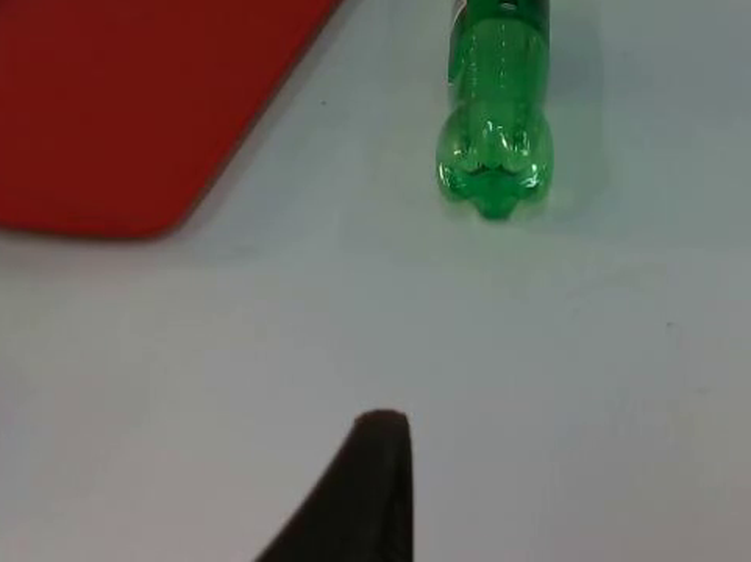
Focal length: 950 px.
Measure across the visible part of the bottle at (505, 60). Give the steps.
Physical size ≈ 5.6 cm
Edges: (448, 60), (547, 60)
Apparent size = 547 - 448 = 99 px
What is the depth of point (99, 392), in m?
0.45
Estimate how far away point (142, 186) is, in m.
0.53
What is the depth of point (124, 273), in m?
0.49
